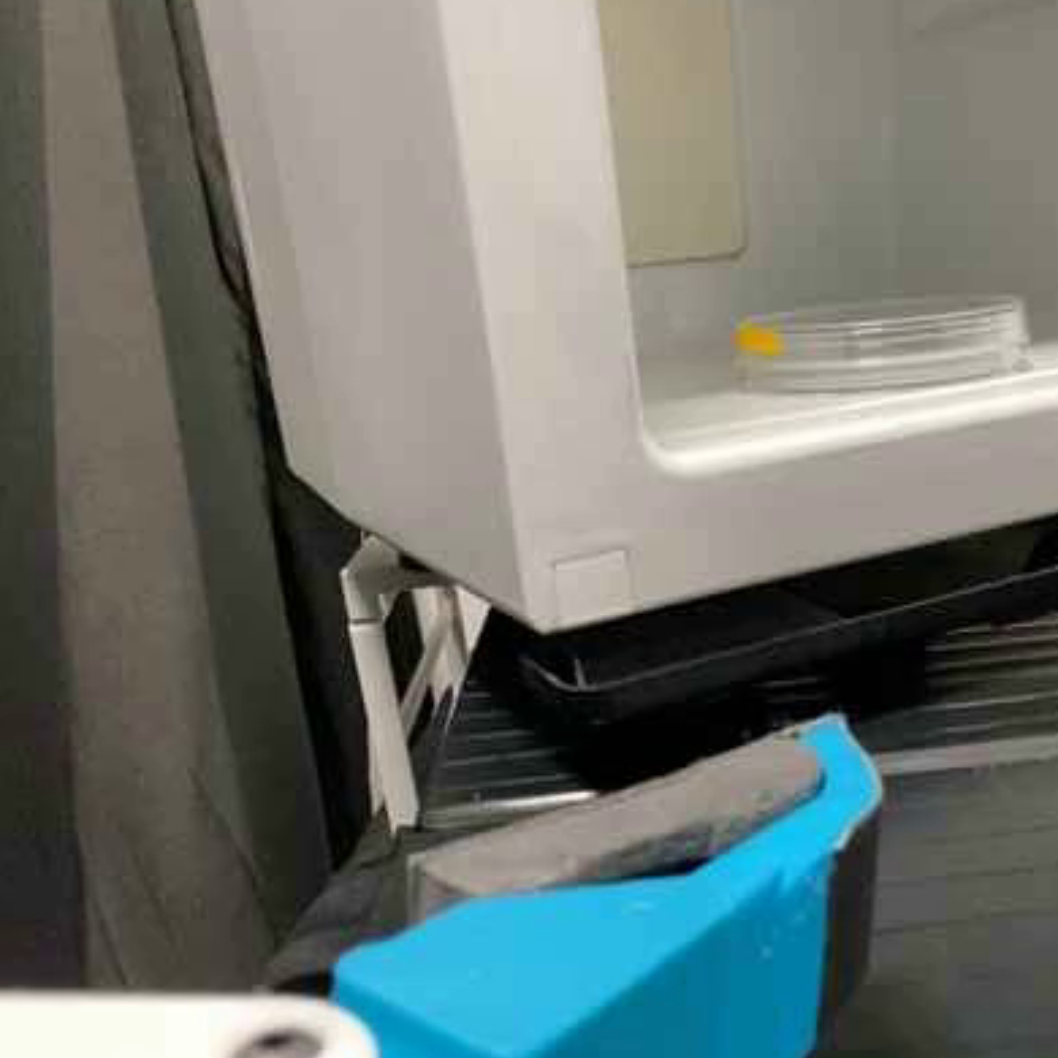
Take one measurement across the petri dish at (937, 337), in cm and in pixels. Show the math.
Real span ≈ 8.8 cm
Opposite edges: (736, 352), (1025, 334)
Apparent span = √((1025 - 736)² + (352 - 334)²) = 290 px
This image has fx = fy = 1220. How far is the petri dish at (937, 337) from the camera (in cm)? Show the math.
Distance = focal length × real span / apparent span = 1220 × 8.8 / 290 = 37.0 cm
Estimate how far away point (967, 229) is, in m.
0.562
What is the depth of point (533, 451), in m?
0.258
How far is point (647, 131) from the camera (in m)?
0.555
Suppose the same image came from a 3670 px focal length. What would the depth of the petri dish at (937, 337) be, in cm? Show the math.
Distance = focal length × real span / apparent span = 3670 × 8.8 / 290 = 111.4 cm
